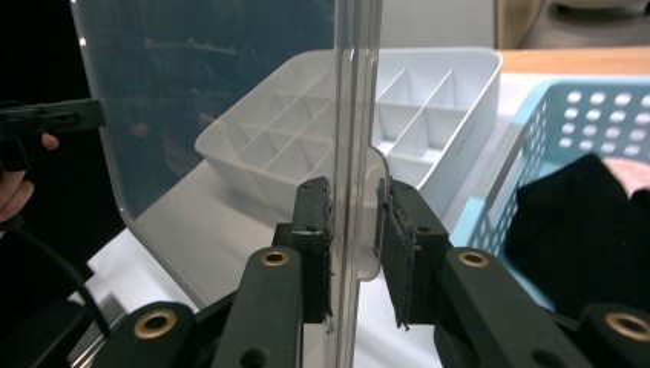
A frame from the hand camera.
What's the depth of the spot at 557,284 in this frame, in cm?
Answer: 22.8 cm
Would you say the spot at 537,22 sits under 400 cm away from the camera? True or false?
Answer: True
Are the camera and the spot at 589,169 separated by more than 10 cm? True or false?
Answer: True
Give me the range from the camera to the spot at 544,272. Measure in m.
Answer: 0.237 m
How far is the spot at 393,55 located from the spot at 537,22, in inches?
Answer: 65.6 in
